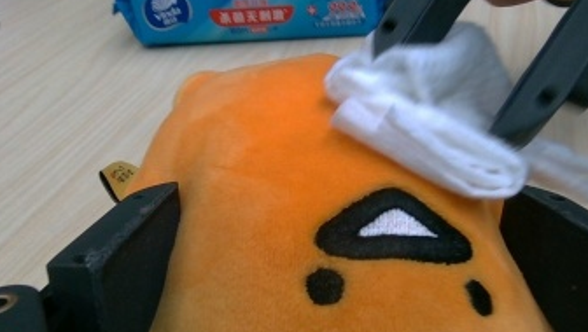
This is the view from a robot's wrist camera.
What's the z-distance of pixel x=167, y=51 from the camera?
30.5 cm
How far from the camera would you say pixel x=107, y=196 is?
20.2 cm
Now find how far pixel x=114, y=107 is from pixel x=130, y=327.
22.2 cm
